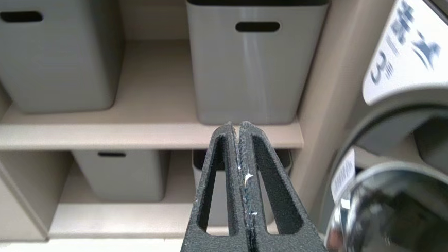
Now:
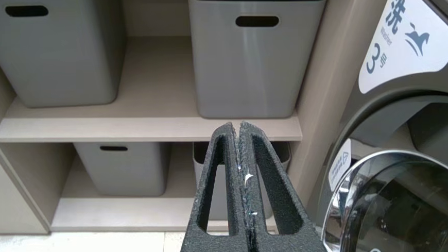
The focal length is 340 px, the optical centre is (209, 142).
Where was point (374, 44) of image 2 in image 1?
[379, 52]
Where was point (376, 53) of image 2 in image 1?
[381, 63]
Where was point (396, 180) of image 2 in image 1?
[400, 191]
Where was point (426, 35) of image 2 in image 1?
[435, 46]
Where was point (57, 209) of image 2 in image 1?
[55, 215]
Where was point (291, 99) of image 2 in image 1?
[293, 105]
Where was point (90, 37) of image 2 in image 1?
[86, 43]
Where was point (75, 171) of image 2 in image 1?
[73, 178]
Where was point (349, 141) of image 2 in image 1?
[353, 150]
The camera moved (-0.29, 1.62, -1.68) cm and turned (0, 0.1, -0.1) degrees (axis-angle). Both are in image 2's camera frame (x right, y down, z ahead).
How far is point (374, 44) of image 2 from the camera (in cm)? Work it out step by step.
Match in image 1: (379, 52)
Lens distortion: small
Corrected for the turn = (379, 52) rotated by (0, -0.1, 0.1) degrees = (378, 52)
Disparity in y = 52 − 44 = 8 px, too small to triangulate
Estimated depth ≈ 44.8 cm
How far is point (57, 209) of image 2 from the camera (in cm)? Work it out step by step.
Match in image 1: (55, 215)
Lens distortion: small
Corrected for the turn = (55, 215) rotated by (0, -0.1, 0.1) degrees = (54, 215)
Disparity in y = 215 − 209 = 6 px, too small to triangulate
Estimated depth ≈ 111.1 cm
